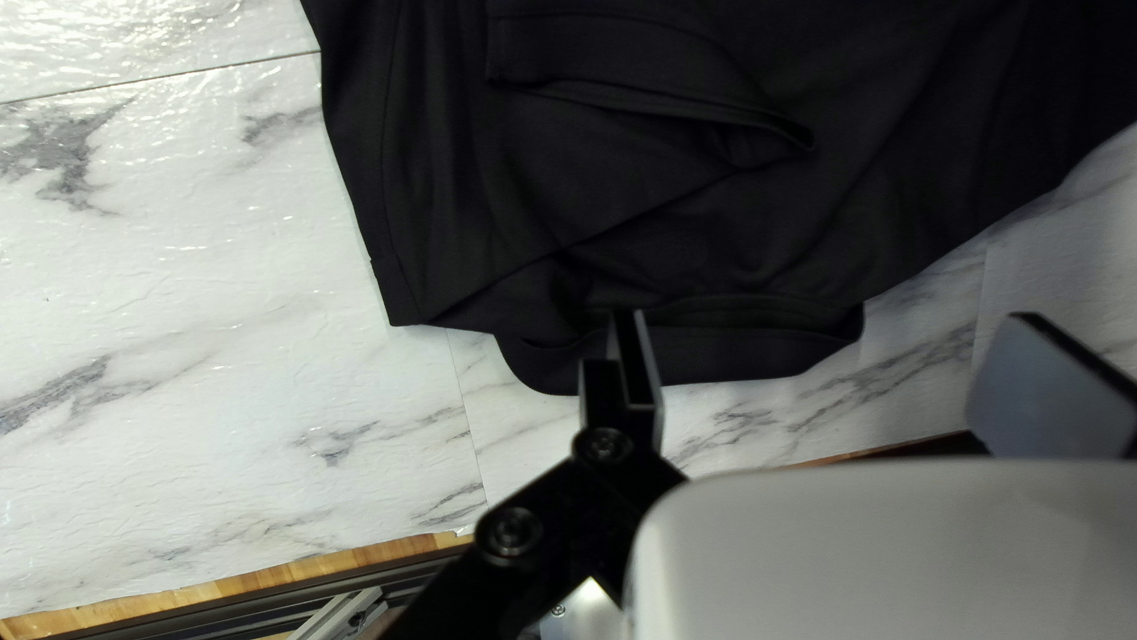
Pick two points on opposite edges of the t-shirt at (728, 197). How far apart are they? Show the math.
Physical span ≈ 35.1 cm
Edges: (350, 197), (1035, 197)
Span in the image = 1035 - 350 = 685 px
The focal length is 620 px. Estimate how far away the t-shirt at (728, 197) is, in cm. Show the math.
Distance = focal length · physical span / span in the image = 620 · 35.1 / 685 = 31.8 cm
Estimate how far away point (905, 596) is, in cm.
6.4
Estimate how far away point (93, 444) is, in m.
0.331
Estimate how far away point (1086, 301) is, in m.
0.377
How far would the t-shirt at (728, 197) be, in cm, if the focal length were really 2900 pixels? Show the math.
Distance = focal length · physical span / span in the image = 2900 · 35.1 / 685 = 148.6 cm
